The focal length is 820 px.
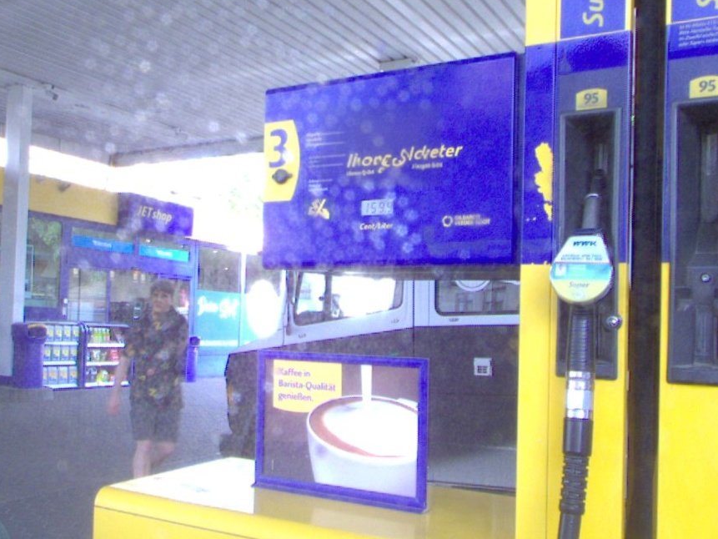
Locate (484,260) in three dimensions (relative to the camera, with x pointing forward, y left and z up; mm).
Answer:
(1505, -217, 14)

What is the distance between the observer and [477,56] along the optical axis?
4.26ft

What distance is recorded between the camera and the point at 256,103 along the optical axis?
1.48 m

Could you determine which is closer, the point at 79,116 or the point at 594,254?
the point at 594,254

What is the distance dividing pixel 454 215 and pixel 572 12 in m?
0.41

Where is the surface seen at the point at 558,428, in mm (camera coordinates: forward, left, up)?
(5253, -1211, -949)

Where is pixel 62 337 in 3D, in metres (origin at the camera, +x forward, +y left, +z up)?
(13.20, 4.96, -1.09)

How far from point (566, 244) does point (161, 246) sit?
18.2 metres

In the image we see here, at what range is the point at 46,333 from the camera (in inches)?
468

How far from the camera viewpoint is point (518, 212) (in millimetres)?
1477

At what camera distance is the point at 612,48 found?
1.20m

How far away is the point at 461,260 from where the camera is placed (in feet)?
4.98

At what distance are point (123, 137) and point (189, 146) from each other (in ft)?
4.54

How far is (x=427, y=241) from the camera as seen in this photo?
1.28 meters

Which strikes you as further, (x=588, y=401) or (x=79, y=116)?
(x=79, y=116)

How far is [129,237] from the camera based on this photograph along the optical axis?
1692cm

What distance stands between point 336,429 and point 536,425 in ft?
4.67

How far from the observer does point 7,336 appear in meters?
11.8

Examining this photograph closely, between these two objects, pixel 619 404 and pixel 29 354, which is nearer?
pixel 619 404

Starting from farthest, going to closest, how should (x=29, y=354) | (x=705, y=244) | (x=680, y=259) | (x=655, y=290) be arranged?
(x=29, y=354) → (x=705, y=244) → (x=680, y=259) → (x=655, y=290)

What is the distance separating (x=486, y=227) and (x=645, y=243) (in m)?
0.27

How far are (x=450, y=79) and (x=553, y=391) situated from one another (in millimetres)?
3997

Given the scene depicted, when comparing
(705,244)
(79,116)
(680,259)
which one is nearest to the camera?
(680,259)
